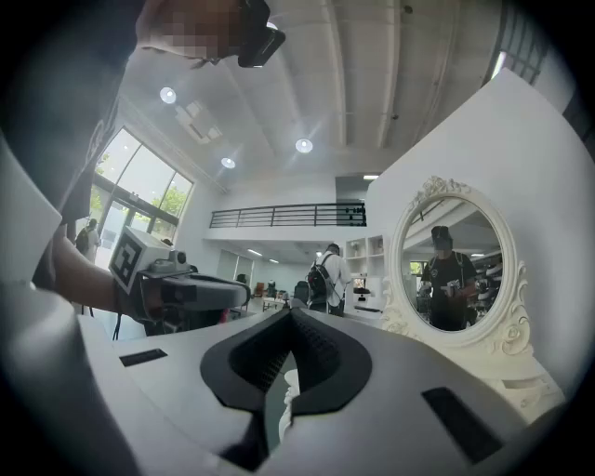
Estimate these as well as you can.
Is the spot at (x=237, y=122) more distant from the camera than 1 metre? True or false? true
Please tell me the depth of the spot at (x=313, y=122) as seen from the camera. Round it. 342 centimetres
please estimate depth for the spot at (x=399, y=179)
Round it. 174 centimetres
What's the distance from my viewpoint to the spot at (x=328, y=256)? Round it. 180 centimetres
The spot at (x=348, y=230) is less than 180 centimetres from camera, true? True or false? false
